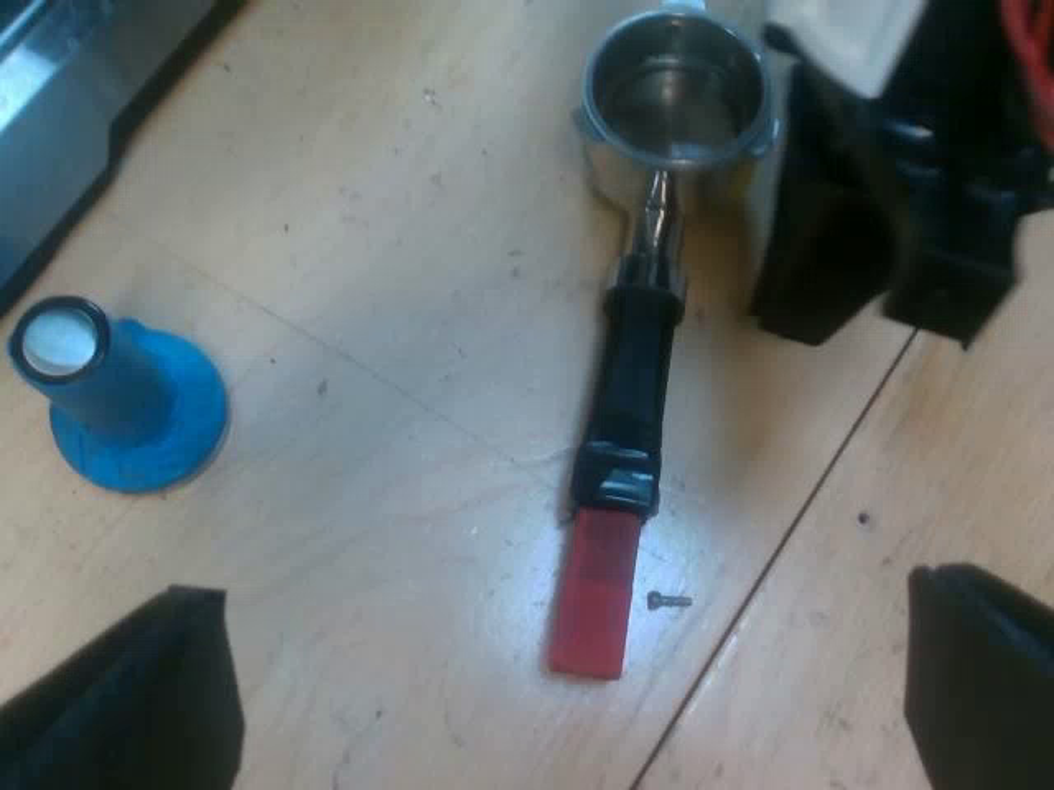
the blue tamper width:
0.049 meters
the desk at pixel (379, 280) → the holder at pixel (636, 354) length:
0.090 meters
measured depth of the holder:
0.307 meters
